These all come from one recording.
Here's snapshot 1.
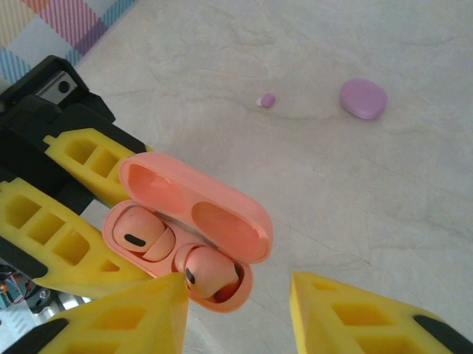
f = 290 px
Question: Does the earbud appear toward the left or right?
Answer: left

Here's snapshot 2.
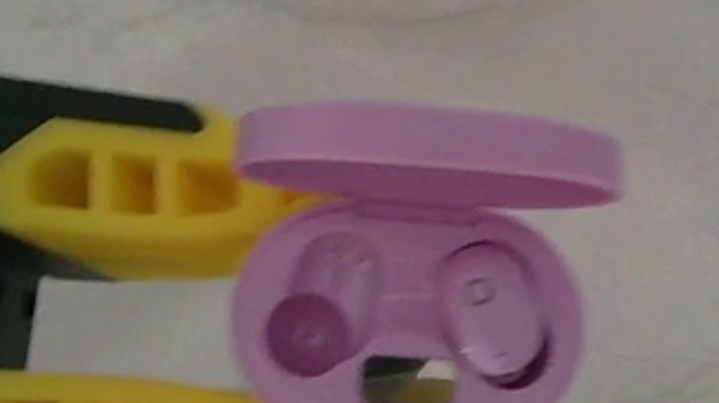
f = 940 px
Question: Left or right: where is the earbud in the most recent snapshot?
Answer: right

